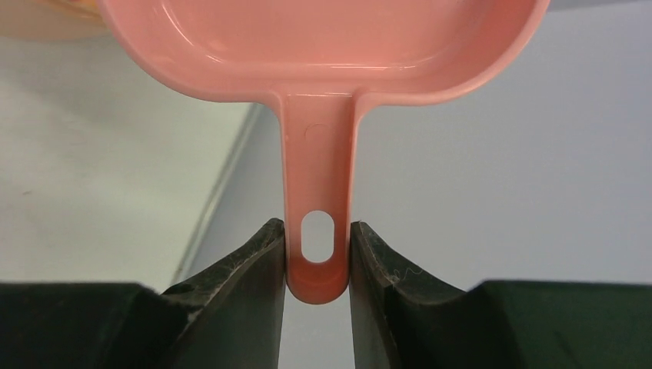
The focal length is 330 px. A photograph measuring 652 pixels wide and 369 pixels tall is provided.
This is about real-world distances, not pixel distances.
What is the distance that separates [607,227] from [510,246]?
8.4 cm

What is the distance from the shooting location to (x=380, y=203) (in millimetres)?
448

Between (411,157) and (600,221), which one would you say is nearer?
(600,221)

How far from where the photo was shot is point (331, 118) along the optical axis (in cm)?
11.1

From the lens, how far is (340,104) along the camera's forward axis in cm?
11.0

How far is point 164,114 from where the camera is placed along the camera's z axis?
474 mm

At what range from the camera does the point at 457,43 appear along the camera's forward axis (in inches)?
4.68

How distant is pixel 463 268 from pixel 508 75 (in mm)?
253

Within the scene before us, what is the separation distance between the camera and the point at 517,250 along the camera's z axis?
34.5cm

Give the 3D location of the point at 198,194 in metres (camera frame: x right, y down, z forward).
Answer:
(-0.201, 0.017, 0.537)

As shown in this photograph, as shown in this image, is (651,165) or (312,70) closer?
(312,70)

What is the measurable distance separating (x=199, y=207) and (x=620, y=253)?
0.531m

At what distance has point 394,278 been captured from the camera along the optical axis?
79 mm

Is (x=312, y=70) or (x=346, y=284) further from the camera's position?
(x=312, y=70)

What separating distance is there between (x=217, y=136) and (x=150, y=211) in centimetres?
15.9

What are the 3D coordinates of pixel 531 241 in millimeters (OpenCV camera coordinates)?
(215, 59, 342)

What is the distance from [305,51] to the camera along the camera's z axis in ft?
0.415
